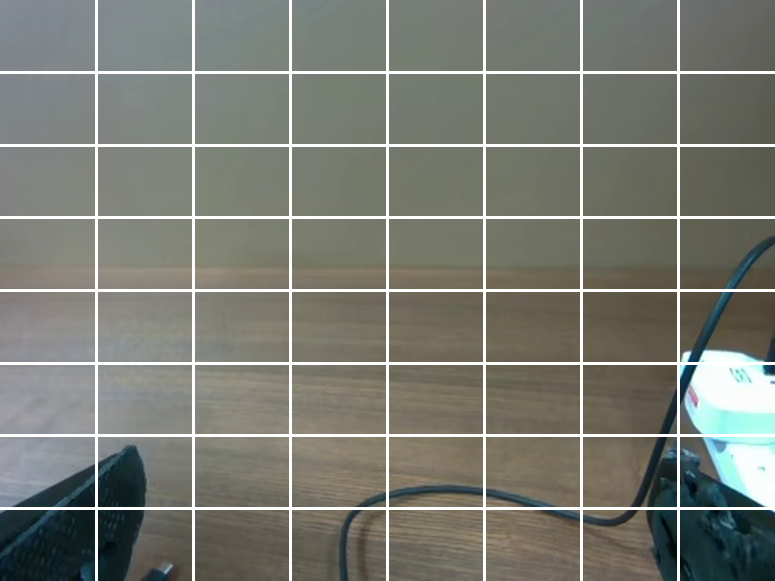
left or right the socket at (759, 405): Right
